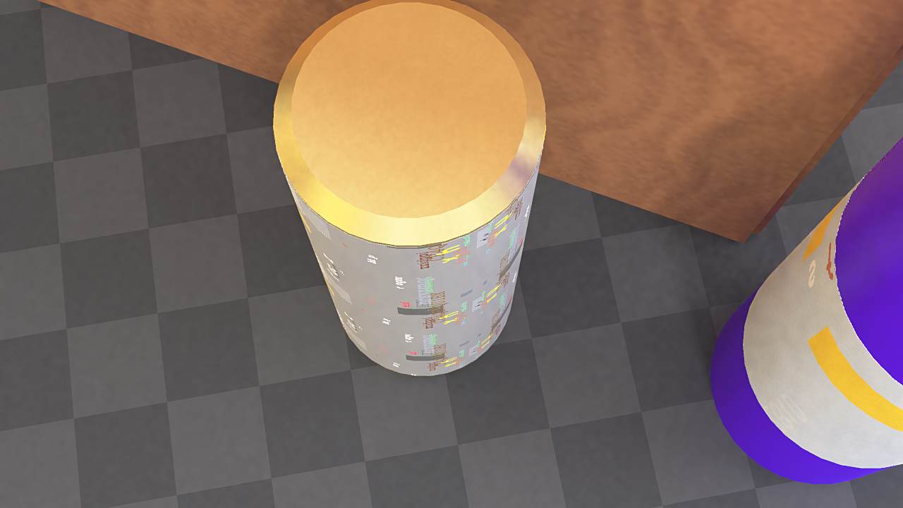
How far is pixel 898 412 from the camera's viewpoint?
23.4 cm

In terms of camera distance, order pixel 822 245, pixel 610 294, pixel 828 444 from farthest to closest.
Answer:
pixel 610 294 → pixel 828 444 → pixel 822 245

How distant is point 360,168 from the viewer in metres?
0.214

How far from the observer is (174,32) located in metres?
0.359

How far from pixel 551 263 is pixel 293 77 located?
146 mm

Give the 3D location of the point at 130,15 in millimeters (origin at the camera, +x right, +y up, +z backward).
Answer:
(-101, 75, -358)

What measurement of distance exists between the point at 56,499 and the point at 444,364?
0.389 ft

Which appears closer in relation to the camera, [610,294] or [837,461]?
[837,461]

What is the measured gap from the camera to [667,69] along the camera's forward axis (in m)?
0.270

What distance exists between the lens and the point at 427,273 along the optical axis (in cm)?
23.2

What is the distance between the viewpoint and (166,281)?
0.347 meters

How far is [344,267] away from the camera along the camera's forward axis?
0.243m

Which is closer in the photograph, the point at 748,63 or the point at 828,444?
the point at 748,63

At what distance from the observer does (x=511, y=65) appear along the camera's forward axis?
8.69 inches

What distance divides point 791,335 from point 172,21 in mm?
207

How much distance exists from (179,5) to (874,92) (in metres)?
0.197

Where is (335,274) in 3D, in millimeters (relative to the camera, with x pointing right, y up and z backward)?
(-26, -5, -258)

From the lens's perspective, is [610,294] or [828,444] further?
[610,294]

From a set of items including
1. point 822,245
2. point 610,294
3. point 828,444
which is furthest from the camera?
point 610,294

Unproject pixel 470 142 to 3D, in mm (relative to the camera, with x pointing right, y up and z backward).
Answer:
(4, 21, -216)

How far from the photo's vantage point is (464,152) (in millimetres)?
215

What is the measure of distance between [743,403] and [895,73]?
0.132m

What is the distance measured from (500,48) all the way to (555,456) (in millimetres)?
149
